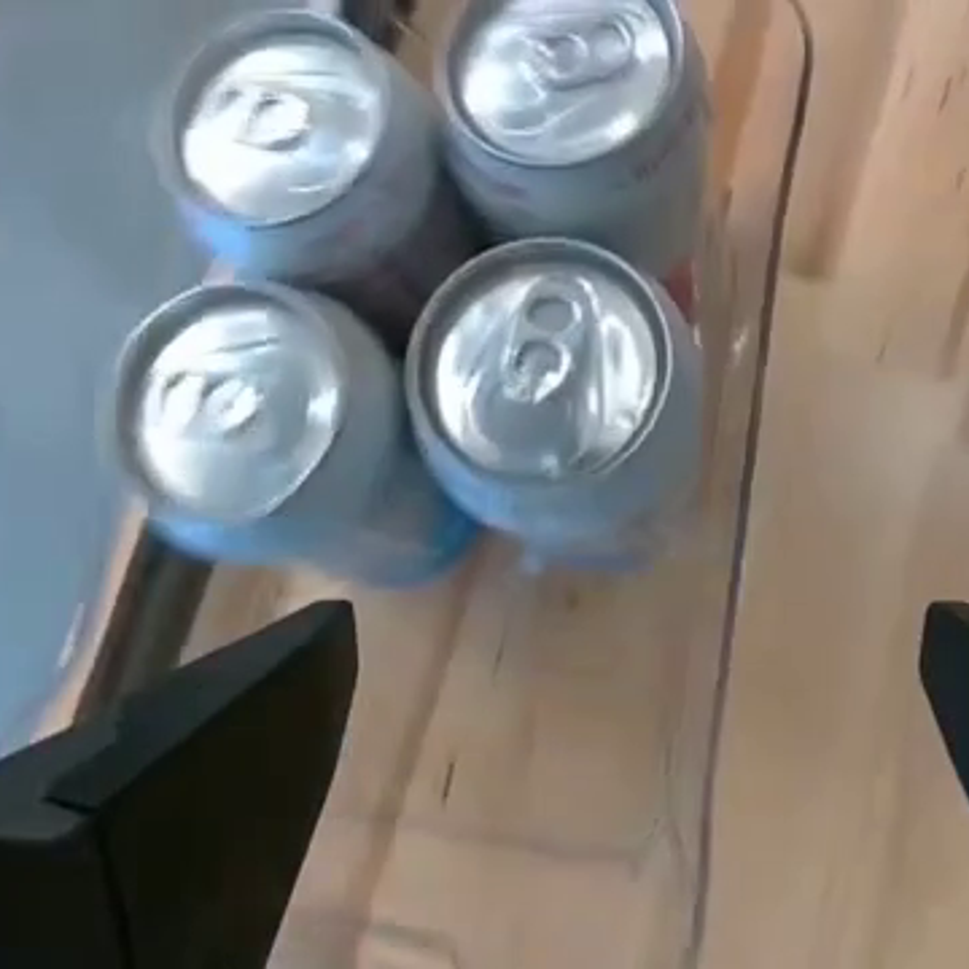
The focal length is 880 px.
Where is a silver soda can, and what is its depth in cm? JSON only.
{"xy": [308, 178], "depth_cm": 19.3}
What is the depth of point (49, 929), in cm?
5.3
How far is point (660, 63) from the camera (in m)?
0.185
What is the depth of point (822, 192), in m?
0.306
